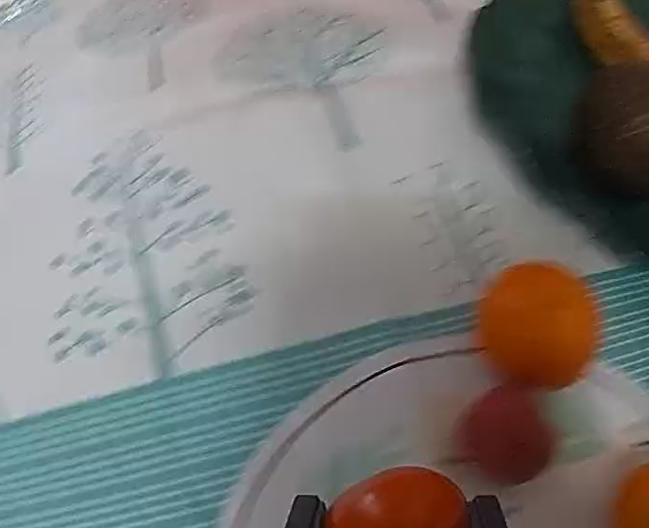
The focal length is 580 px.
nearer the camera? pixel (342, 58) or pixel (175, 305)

Pixel (175, 305) is in front.

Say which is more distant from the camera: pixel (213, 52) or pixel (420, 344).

It's pixel (213, 52).

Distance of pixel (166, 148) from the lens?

Roughly 26.9 centimetres from the viewpoint.

